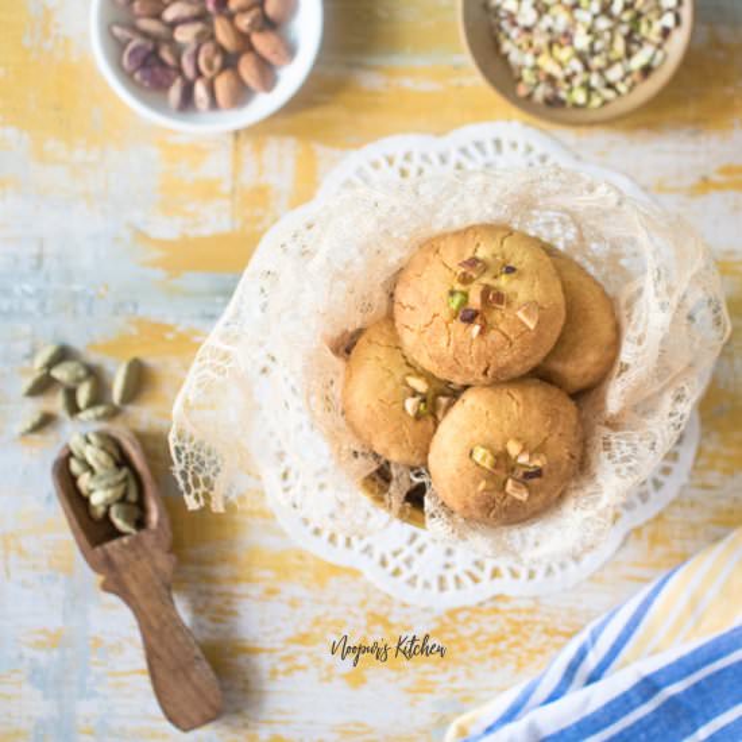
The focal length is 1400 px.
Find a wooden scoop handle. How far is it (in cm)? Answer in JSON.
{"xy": [166, 640], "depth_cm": 49.3}
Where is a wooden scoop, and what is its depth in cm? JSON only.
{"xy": [145, 590], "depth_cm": 49.0}
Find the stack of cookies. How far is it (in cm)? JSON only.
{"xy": [483, 370], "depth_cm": 41.0}
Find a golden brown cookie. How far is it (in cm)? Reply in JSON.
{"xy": [479, 305], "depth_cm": 40.6}
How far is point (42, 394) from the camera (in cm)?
50.7
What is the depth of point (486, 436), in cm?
41.1
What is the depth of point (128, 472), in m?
0.492
